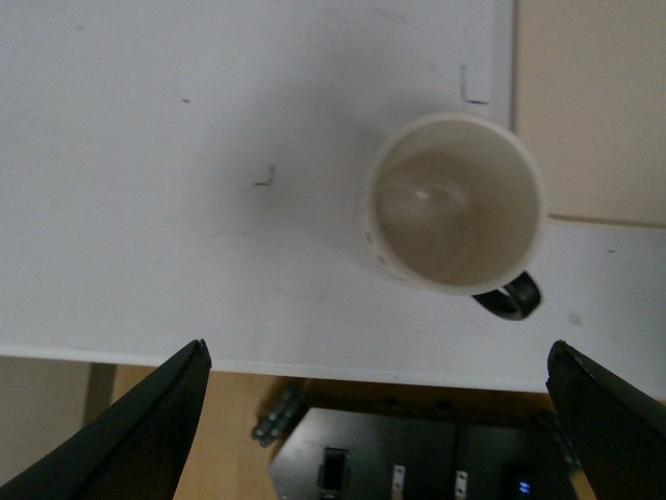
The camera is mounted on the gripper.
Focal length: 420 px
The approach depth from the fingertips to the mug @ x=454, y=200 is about 20 centimetres.
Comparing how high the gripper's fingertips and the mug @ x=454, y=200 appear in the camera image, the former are lower.
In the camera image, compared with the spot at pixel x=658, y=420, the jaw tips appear higher.
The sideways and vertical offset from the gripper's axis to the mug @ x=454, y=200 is 8 centimetres right and 4 centimetres down.
